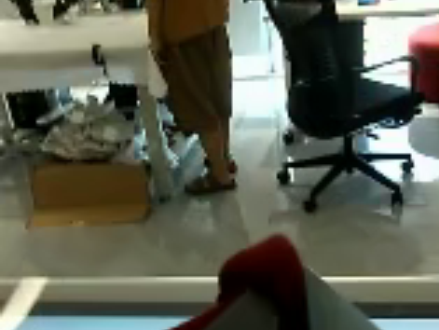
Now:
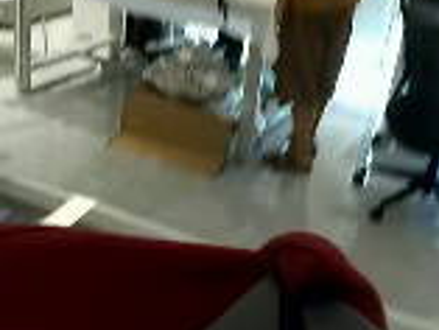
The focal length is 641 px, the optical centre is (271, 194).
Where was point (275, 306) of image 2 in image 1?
on the gripper
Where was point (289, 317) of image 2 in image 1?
on the gripper
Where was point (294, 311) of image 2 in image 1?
on the gripper
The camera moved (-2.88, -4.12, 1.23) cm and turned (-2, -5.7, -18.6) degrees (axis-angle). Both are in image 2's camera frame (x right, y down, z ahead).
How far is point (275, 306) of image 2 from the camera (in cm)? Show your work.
Match in image 1: it moves with the camera, so can't triangulate
Depth: about 14.1 cm
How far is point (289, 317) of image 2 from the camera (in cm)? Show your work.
Match in image 1: it moves with the camera, so can't triangulate
Depth: about 14.7 cm
